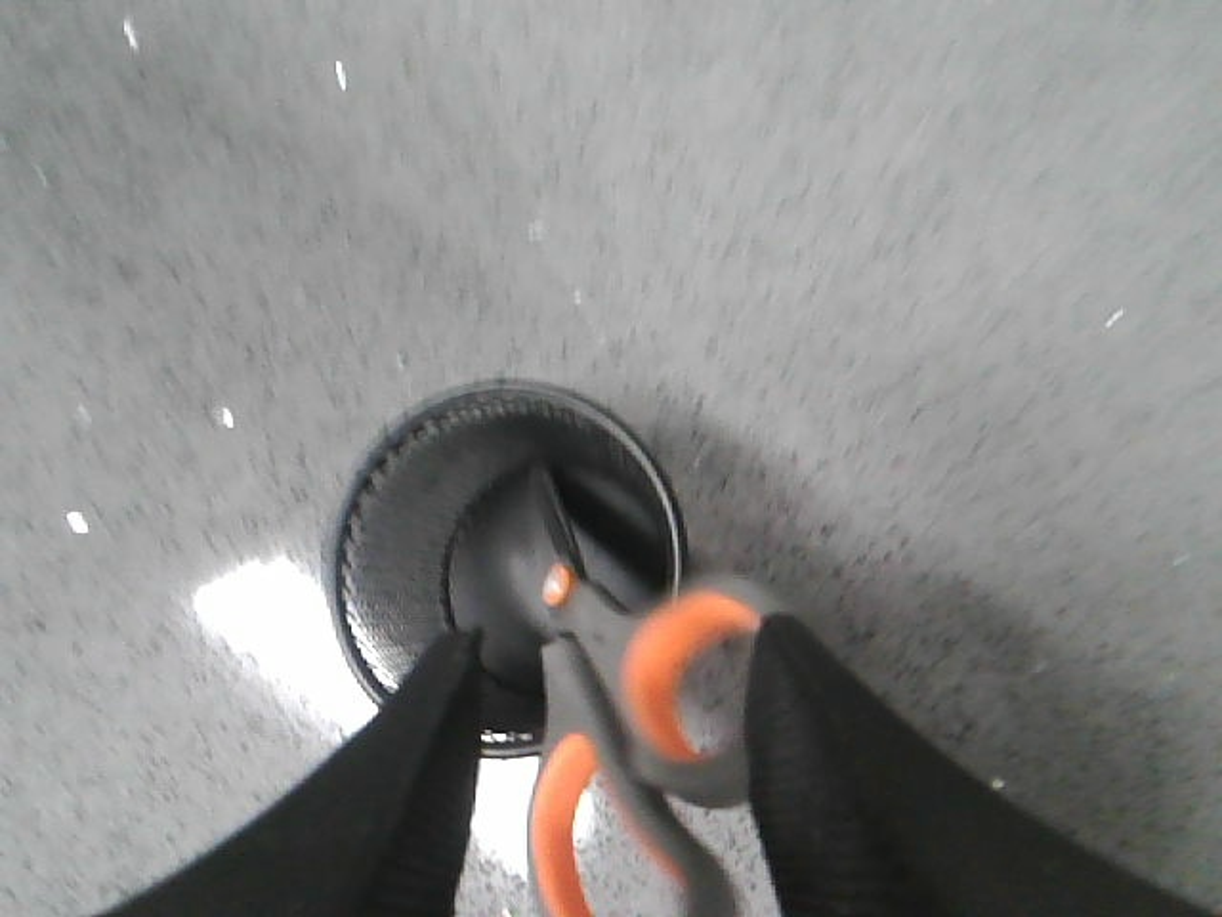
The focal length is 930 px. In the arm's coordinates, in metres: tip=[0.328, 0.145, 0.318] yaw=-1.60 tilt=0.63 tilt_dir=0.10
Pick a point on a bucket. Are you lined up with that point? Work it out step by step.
Bucket: pixel (390, 556)
Spot straight below the gripper: (652, 692)
Offset right in the picture ≈ -0.073 m
Offset up in the picture ≈ 0.037 m
Picture right, in the arm's axes = (cos(yaw), sin(yaw)) = (cos(-1.60), sin(-1.60)) = (-0.029, -1.000)
Picture up, in the arm's axes = (-sin(yaw), cos(yaw)) = (1.000, -0.029)
Move = offset right * picture right + offset up * picture up = -0.073 * (-0.029, -1.000) + 0.037 * (1.000, -0.029) = (0.039, 0.072) m
New position = tip + move = (0.328, 0.145) + (0.039, 0.072) = (0.367, 0.217) m
Length of the move = sqrt(0.039^2 + 0.072^2) = 0.082 m
Lined up (within 0.02 m)? 0.082 >= 0.02, so no
